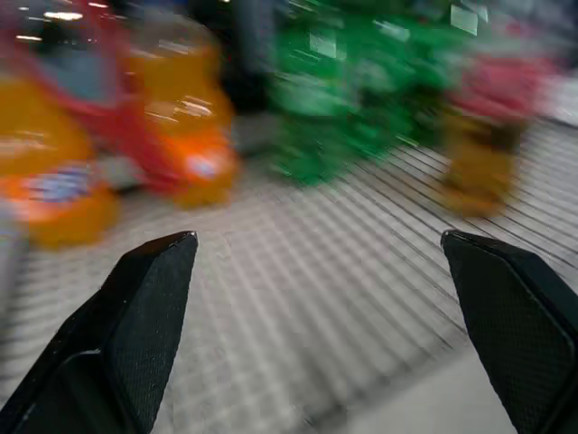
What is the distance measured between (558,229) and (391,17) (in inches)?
7.95

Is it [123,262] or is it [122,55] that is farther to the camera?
[122,55]

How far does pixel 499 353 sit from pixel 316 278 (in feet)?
0.502

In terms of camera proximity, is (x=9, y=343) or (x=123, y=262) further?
(x=9, y=343)

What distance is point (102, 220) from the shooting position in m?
0.273

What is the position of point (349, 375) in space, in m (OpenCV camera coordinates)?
(0.029, 0.077, 0.172)

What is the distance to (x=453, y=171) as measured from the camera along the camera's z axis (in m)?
0.252

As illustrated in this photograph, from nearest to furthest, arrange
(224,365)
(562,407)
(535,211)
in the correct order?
(562,407)
(224,365)
(535,211)

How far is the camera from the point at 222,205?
0.987ft

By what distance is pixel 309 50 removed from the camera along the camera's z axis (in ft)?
0.816

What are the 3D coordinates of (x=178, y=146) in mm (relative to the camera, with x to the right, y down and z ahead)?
(-81, -51, 258)

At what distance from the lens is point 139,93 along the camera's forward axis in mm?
235

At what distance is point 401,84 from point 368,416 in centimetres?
26.5

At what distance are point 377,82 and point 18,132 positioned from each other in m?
0.260

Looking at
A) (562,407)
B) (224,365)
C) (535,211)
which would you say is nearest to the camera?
(562,407)

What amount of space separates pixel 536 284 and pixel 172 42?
9.28 inches

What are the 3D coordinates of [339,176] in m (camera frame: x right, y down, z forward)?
(0.045, -0.036, 0.323)

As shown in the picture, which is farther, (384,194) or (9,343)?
(384,194)

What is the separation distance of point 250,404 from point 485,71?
22.4cm

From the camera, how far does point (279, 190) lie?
1.030 feet

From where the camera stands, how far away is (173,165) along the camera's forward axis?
271 millimetres

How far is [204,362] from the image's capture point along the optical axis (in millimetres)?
185

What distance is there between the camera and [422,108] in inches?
13.22
